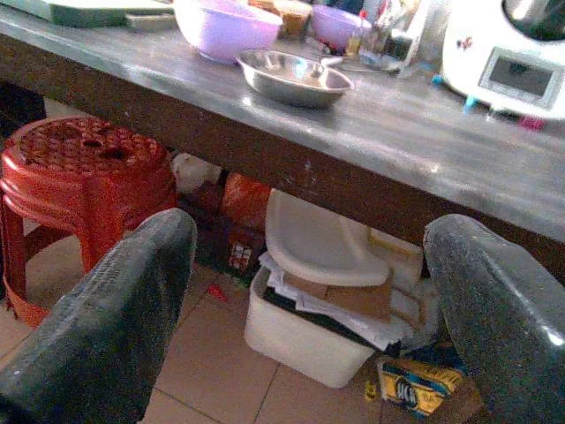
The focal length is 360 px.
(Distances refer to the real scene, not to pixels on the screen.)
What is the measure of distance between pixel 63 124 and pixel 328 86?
1.961ft

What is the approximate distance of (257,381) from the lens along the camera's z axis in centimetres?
88.5

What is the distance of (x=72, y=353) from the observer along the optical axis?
5.3 centimetres

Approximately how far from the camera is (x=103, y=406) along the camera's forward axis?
5.9cm

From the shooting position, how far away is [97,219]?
25.39 inches

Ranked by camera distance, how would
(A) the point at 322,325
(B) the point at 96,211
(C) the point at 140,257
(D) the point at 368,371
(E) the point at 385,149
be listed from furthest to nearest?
(D) the point at 368,371, (A) the point at 322,325, (B) the point at 96,211, (E) the point at 385,149, (C) the point at 140,257

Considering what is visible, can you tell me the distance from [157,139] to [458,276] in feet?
1.344

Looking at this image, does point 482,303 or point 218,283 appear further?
point 218,283

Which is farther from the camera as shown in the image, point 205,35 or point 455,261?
point 205,35

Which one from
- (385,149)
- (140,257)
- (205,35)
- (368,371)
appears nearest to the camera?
(140,257)

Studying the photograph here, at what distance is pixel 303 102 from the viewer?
389 mm

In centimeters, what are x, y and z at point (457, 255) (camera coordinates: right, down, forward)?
(4.1, 1.2, 8.3)

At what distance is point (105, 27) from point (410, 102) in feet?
1.502

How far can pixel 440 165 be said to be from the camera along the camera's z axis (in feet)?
1.159

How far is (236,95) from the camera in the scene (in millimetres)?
383

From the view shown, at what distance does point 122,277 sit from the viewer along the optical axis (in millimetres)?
65

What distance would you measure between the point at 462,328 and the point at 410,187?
0.893 ft

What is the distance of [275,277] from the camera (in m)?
0.820

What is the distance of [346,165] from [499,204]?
0.140m

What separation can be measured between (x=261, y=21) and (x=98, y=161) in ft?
1.365

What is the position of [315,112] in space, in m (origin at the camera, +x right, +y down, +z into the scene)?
(0.038, -0.105, 0.399)

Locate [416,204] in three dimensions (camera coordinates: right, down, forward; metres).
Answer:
(0.132, -0.002, 0.350)

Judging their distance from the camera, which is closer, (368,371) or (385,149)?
(385,149)
